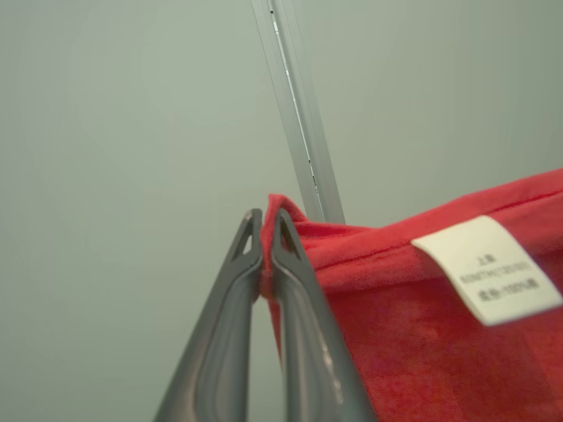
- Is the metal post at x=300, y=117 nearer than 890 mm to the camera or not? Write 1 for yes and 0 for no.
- 1
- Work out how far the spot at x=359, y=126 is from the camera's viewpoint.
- around 510 mm
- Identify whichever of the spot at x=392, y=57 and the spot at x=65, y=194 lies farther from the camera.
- the spot at x=392, y=57
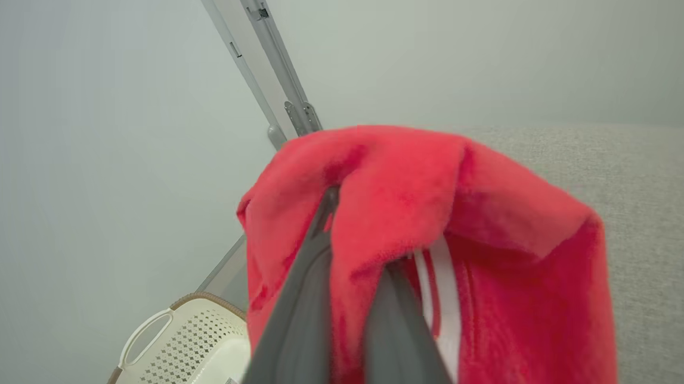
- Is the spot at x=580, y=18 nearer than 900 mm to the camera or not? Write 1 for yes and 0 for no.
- 1
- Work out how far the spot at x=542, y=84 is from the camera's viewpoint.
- around 503 mm
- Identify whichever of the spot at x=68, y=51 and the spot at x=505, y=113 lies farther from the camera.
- the spot at x=505, y=113
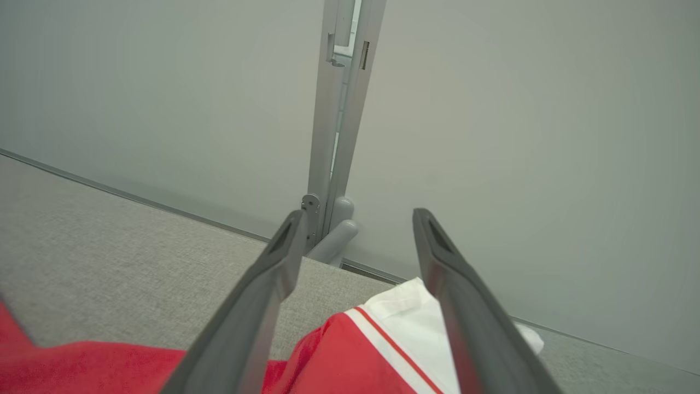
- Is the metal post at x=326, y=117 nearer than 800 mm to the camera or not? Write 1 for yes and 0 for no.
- 1
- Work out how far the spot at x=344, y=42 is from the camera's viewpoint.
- around 370 mm
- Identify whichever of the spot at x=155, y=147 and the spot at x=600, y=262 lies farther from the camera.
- the spot at x=155, y=147
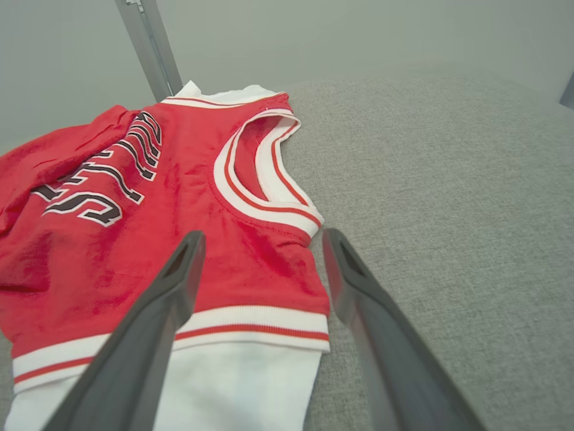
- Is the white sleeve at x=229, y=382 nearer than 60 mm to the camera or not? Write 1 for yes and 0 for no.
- 0
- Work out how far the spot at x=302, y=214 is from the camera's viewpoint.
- around 185 mm
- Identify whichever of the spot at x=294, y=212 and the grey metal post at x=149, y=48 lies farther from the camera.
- the grey metal post at x=149, y=48
